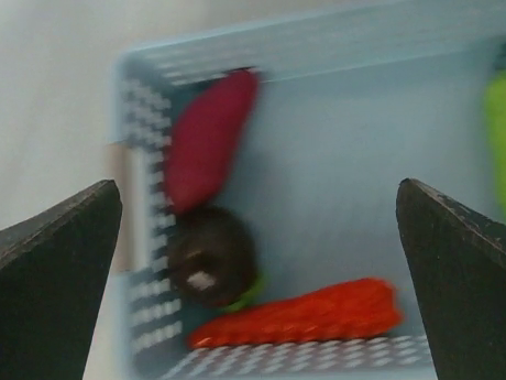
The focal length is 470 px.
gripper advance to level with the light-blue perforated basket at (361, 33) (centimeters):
17
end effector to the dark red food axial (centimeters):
12
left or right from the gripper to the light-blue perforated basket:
right
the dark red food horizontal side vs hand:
left
